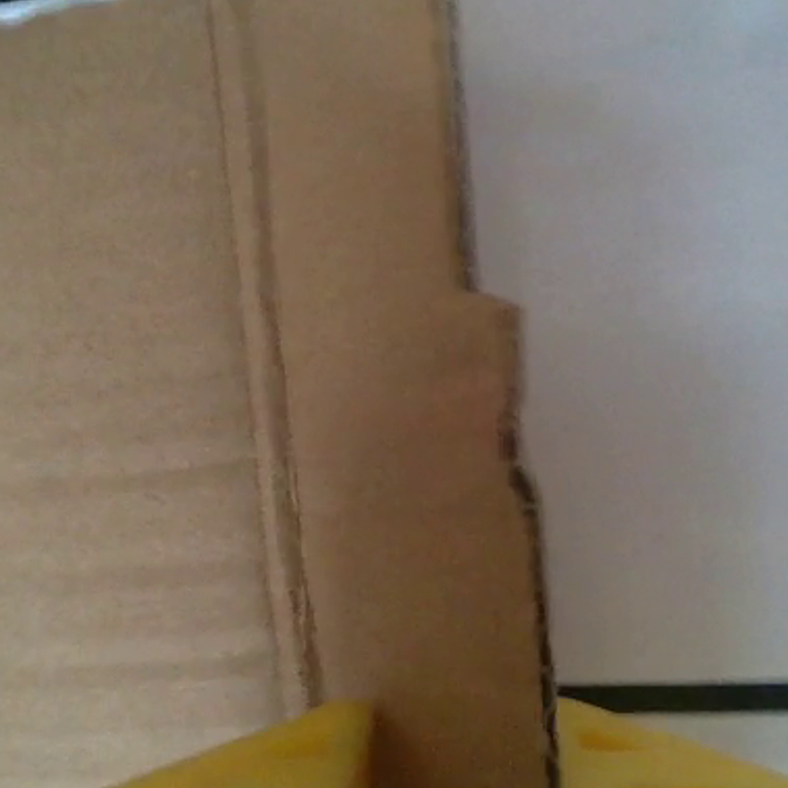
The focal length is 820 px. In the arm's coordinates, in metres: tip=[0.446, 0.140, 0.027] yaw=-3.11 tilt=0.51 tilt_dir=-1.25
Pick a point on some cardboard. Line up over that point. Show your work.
Cardboard: at (140, 235)
Spot straight below the gripper: (467, 710)
Gap right in the image ≈ -0.043 m
Gap up in the image ≈ 0.063 m
Image right, in the arm's axes = (cos(yaw), sin(yaw)) = (cos(-3.11), sin(-3.11)) = (-1.000, -0.032)
Image up, in the arm's axes = (-sin(yaw), cos(yaw)) = (0.032, -1.000)
Move = gap right * image right + gap up * image up = -0.043 * (-1.000, -0.032) + 0.063 * (0.032, -1.000) = (0.045, -0.062) m
New position = tip + move = (0.446, 0.140) + (0.045, -0.062) = (0.491, 0.078) m
Length of the move = sqrt(0.045^2 + (-0.062)^2) = 0.077 m
Lined up already (within 0.02 m)? 0.077 >= 0.02, so no
